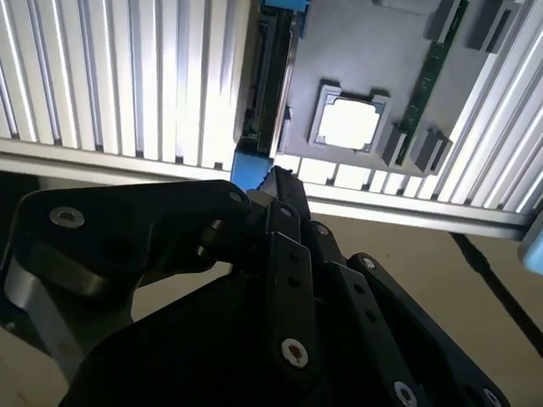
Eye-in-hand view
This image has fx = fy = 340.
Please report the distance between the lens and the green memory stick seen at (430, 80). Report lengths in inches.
11.2

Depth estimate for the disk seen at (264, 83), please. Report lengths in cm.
15.9

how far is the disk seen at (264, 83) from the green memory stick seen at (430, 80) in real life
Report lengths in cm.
19.1

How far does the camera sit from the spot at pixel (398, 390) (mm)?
68

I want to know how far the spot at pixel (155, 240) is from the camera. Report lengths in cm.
9.3

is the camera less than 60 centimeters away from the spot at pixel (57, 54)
yep

